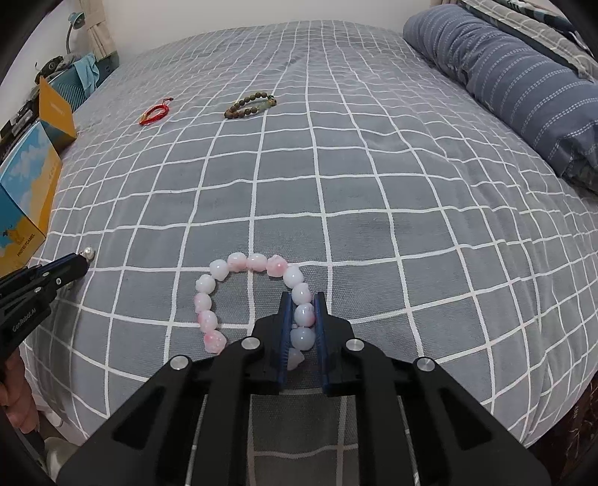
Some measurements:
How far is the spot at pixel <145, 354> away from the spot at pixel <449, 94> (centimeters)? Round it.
63 centimetres

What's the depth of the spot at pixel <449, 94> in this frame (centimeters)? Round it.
36 centimetres

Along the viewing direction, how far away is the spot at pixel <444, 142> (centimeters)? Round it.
22 centimetres

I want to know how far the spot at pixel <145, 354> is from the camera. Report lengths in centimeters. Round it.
10 centimetres

